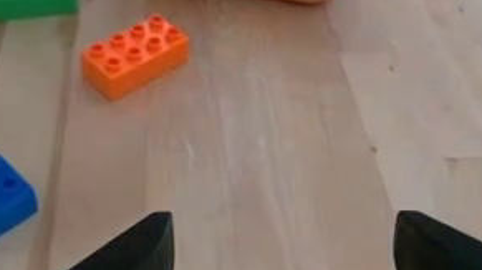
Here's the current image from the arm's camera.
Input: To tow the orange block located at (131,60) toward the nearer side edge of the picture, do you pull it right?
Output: No.
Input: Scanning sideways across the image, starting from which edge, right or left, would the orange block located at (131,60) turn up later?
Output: Right.
